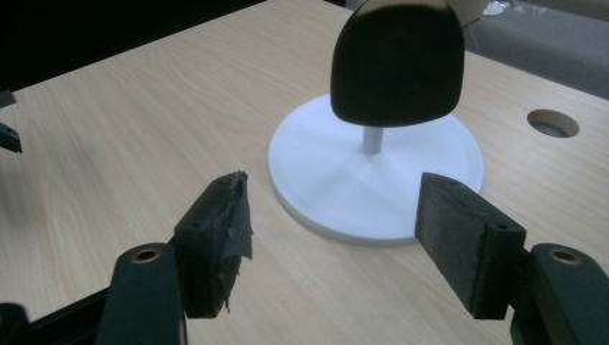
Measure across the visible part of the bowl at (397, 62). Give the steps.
Actual span ≈ 7.6 cm
Opposite edges: (332, 63), (463, 63)
Span in the image = 463 − 332 = 131 px
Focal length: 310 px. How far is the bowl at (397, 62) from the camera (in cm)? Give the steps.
Distance from the camera = focal length × actual span ÷ span in the image = 310 × 7.6 ÷ 131 = 18.0 cm
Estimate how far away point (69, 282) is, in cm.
24.9
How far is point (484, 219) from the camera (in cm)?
7.1
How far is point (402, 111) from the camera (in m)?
0.195
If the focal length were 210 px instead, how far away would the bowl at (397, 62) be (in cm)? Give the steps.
Distance from the camera = focal length × actual span ÷ span in the image = 210 × 7.6 ÷ 131 = 12.2 cm
